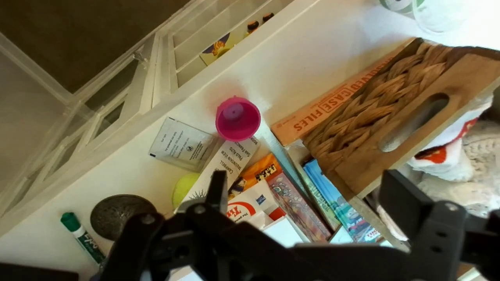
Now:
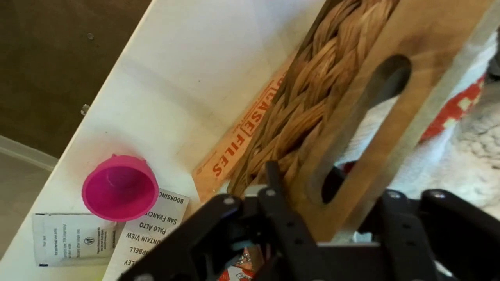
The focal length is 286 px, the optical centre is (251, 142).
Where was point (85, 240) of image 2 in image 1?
[187, 147]
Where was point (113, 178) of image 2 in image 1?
[227, 111]
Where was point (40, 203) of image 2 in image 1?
[175, 111]
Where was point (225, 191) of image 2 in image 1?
[301, 142]
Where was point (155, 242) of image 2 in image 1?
[234, 163]
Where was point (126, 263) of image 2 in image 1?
[215, 169]
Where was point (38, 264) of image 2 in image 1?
[149, 153]
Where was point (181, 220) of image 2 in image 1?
[252, 155]
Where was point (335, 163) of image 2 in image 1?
[393, 134]
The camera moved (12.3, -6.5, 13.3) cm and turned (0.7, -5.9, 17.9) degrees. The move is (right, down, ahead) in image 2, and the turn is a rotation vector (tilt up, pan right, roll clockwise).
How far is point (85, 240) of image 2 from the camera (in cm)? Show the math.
In image 1: (187, 147)
Lens distortion: small
Without the rotation = (187, 147) rotated by (-0.7, 5.9, -17.9) degrees = (222, 165)
Disparity in x = 222 - 85 = 137 px
Pixels from centre = 222 - 251 = -29 px
Depth = (focal length * move right - pixels from centre * move ahead) / disparity = (286 * 12.3 - (-29) * 13.3) / 137 = (3517.8 - (-385.7)) / 137 = 3903.5 / 137 = 28.5 cm
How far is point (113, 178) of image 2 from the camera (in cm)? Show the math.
In image 1: (227, 111)
Lens distortion: small
Without the rotation = (227, 111) rotated by (-0.7, 5.9, -17.9) degrees = (248, 119)
Disparity in x = 248 - 113 = 135 px
Pixels from centre = 248 - 251 = -3 px
Depth = (focal length * move right - pixels from centre * move ahead) / disparity = (286 * 12.3 - (-3) * 13.3) / 135 = (3517.8 - (-39.9)) / 135 = 3557.7 / 135 = 26.4 cm
